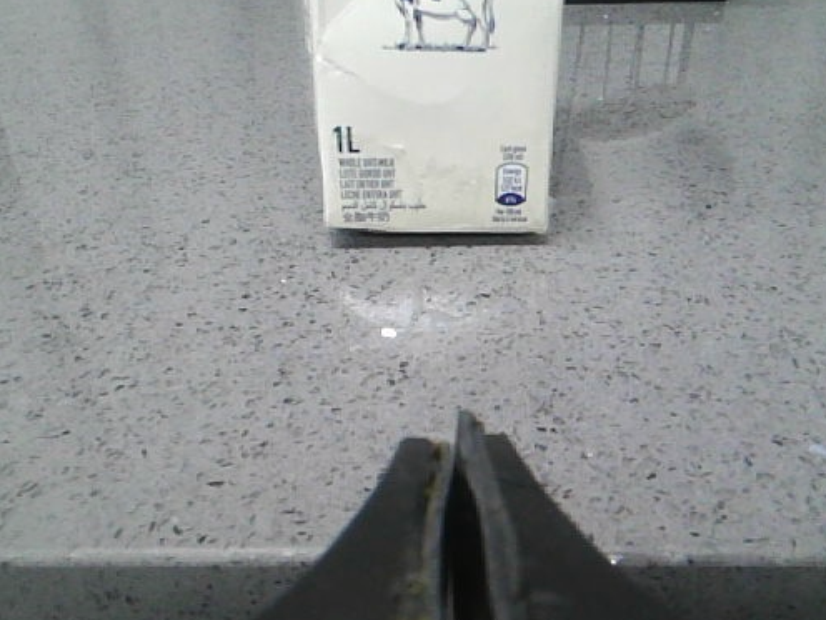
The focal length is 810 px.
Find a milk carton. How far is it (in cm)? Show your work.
Position in the image: (433, 30)
Opposite edges: (315, 85), (555, 85)
Size in pixels = 555 - 315 = 240 px
Actual size: about 7.2 cm
Distance = focal length * actual size / size in pixels = 810 * 7.2 / 240 = 24.3 cm
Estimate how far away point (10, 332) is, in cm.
23.4
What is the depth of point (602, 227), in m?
0.29
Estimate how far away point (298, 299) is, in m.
0.25
